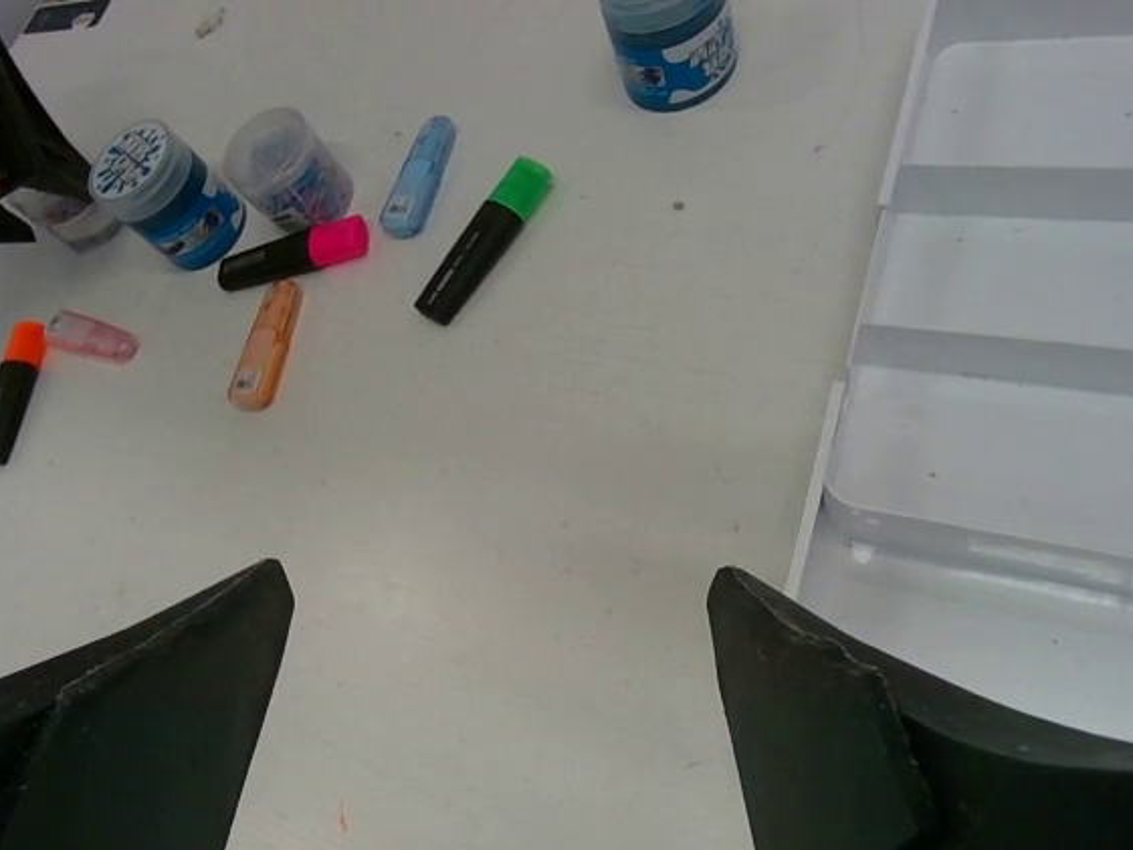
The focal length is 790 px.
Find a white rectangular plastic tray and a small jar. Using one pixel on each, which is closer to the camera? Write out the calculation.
White rectangular plastic tray: at (1026, 267), depth ≈ 33.4 cm
Small jar: at (156, 186), depth ≈ 47.4 cm
Comparison: 33.4 < 47.4
Closer: white rectangular plastic tray
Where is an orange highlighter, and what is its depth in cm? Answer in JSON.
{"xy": [255, 384], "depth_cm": 45.4}
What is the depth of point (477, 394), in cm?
41.4
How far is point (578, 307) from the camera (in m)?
0.41
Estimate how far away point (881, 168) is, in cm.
38.0
